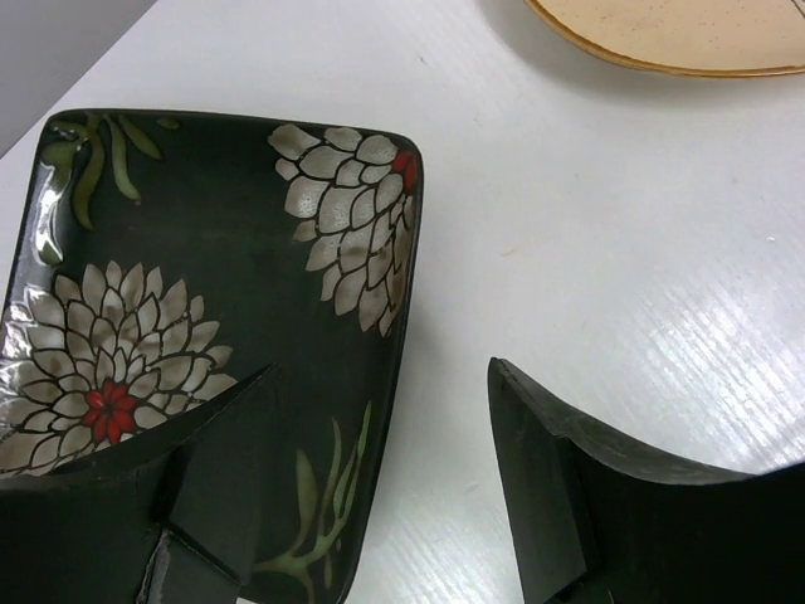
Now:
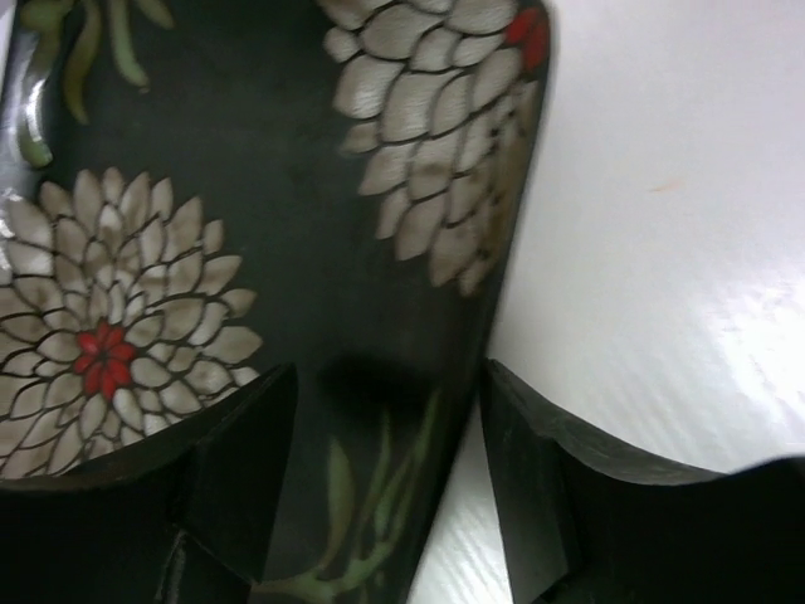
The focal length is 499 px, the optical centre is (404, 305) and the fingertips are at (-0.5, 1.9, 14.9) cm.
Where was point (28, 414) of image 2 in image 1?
[45, 463]
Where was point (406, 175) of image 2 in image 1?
[338, 255]
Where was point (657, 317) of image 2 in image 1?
[513, 338]
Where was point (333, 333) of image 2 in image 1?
[292, 371]
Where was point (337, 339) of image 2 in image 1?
[296, 374]
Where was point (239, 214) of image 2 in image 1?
[216, 290]
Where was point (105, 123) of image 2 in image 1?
[106, 229]
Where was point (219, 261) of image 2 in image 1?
[202, 326]
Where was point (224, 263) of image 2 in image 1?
[206, 327]
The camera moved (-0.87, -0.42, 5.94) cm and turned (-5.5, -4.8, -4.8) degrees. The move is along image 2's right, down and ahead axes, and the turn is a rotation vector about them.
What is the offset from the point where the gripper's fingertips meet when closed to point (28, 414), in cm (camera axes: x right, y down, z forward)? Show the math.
Match in image 1: (45, 463)
Lens distortion: small
Without the rotation = (45, 463) rotated by (5.5, 4.8, 4.8) degrees = (103, 378)
Disparity in x = 103 - 28 = 75 px
Pixels from centre = 103 - 404 = -301 px
Depth = (focal length * move right - pixels from centre * move ahead) / disparity = (499 * (-0.87) - (-301) * 5.94) / 75 = (-434.13 - (-1787.94)) / 75 = 1353.81 / 75 = 18.1 cm
Right of the camera: about -13.9 cm
Down from the camera: about 4.0 cm
From the fingertips = (right, down, depth) - fingertips = (-13.9, 4.0, 18.1) - (-0.5, 1.9, 14.9) = (-13.4, 2.1, 3.2) cm
Is that point where the fingertips would close? no
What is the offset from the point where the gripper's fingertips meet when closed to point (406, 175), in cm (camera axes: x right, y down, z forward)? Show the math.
Match in image 1: (338, 255)
Lens distortion: small
Without the rotation = (338, 255) rotated by (5.5, 4.8, 4.8) degrees = (386, 203)
Disparity in y = 203 - 175 = 28 px
Pixels from centre = 203 - 305 = -102 px
Depth = (focal length * move down - pixels from centre * move ahead) / disparity = (499 * (-0.42) - (-102) * 5.94) / 28 = (-209.58 - (-605.88)) / 28 = 396.3 / 28 = 14.2 cm
Right of the camera = (x - centre x) * depth / focal length = (406 - 404) * 14.2 / 499 = 0.1 cm
Down from the camera = (y - centre y) * depth / focal length = (175 - 305) * 14.2 / 499 = -3.7 cm
From the fingertips = (right, down, depth) - fingertips = (0.1, -3.7, 14.2) - (-0.5, 1.9, 14.9) = (0.6, -5.6, -0.7) cm
Is that point where the fingertips would close? no
